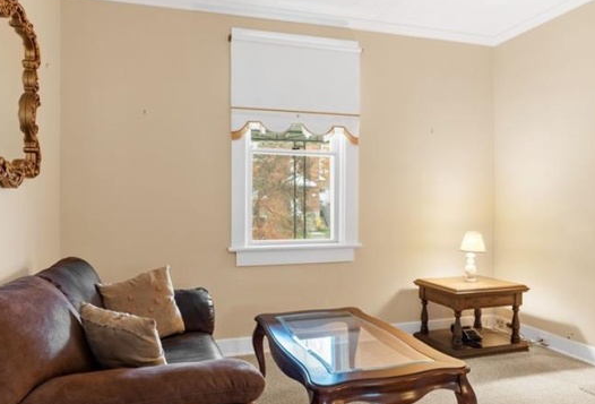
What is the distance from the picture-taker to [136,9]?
11.1 ft

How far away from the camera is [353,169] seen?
3873 millimetres

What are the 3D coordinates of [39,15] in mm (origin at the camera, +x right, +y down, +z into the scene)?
(-1566, -1127, 2695)

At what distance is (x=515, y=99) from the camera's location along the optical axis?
410cm

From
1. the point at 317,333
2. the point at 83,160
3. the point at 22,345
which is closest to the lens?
the point at 22,345

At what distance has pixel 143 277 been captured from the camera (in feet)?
8.32

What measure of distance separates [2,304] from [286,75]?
285 centimetres

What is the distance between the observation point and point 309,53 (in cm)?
375

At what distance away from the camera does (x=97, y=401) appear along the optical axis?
125 cm

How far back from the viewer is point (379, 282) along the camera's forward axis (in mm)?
3939

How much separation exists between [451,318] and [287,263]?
1734 mm

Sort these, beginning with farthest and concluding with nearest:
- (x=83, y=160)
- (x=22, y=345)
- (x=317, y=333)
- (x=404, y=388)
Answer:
(x=83, y=160), (x=317, y=333), (x=404, y=388), (x=22, y=345)

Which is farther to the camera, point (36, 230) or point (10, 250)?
point (36, 230)

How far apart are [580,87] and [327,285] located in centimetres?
255

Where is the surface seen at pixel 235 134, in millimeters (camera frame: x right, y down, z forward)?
(-494, -540, 3549)

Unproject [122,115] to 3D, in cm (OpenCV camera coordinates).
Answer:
(-132, -65, 334)

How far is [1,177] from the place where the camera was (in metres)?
1.94

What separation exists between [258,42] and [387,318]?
8.59 feet

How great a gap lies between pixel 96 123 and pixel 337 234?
2128 millimetres

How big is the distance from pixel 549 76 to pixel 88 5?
146 inches

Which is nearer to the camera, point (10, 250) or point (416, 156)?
point (10, 250)

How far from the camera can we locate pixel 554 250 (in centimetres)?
369

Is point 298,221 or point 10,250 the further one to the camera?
point 298,221
